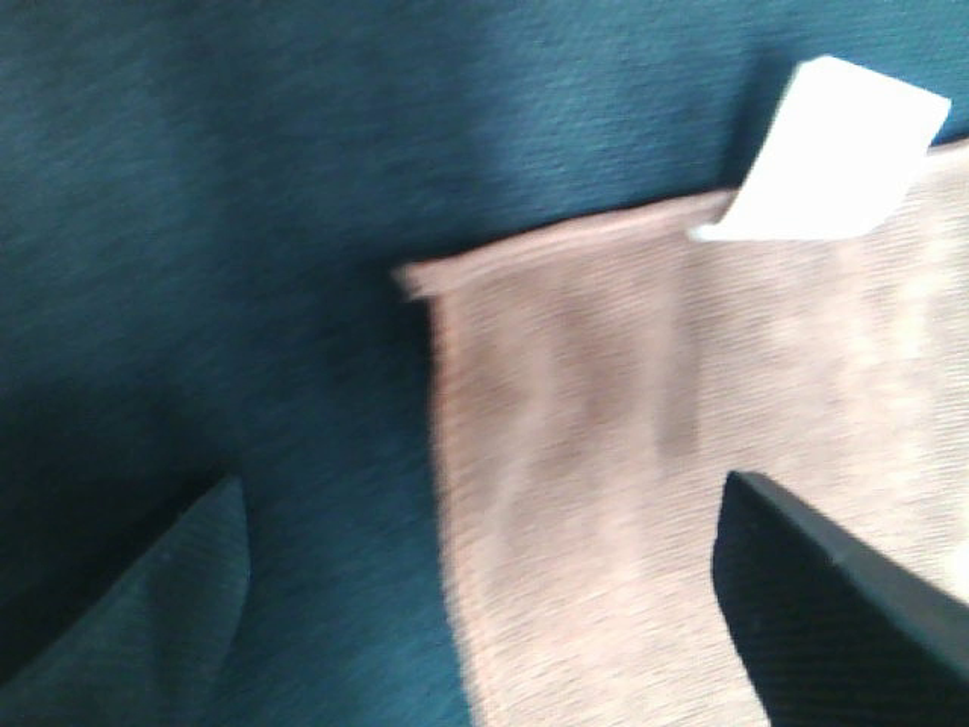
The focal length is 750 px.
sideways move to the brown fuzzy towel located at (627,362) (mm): right by 25
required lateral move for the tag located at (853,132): right
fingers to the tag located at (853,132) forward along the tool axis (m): 0.020
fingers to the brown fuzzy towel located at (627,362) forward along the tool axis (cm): 1.5
